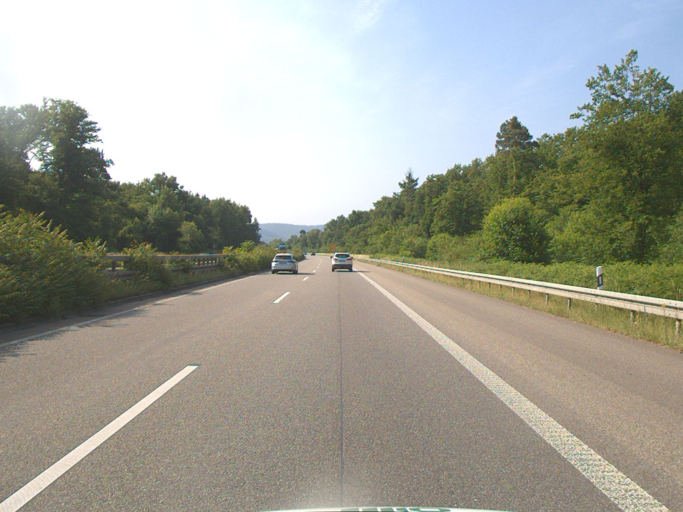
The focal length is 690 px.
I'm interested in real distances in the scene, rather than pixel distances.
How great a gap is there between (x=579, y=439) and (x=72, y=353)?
773cm

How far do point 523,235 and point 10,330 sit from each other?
29427mm

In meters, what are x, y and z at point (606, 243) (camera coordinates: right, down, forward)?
(16.63, -0.76, 42.85)

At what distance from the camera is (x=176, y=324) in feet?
48.9

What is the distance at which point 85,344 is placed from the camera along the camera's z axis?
1164 cm

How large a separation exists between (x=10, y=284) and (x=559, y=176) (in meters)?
70.0

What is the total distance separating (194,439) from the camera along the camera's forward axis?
18.8 ft

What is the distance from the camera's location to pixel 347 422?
642 cm

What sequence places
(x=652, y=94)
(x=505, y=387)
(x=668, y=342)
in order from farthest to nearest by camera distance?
(x=652, y=94) → (x=668, y=342) → (x=505, y=387)

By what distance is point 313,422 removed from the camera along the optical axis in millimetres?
6461

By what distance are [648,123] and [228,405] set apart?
39180 millimetres

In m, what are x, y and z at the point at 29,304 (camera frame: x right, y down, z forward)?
(-6.41, 0.94, 14.34)

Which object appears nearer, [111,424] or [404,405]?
[111,424]

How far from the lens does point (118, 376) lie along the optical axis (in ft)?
28.6

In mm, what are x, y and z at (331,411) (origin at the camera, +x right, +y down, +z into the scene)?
(-92, 1457, 6803)

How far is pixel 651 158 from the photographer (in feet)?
144

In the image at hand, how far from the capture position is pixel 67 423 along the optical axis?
6.28 metres

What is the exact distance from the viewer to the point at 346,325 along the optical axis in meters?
15.1

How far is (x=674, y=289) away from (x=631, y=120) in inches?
1271

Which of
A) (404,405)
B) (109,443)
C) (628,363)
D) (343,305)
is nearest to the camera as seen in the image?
(109,443)

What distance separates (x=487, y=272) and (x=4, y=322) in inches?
965

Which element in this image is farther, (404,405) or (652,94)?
(652,94)

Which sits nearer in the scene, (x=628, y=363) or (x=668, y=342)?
(x=628, y=363)
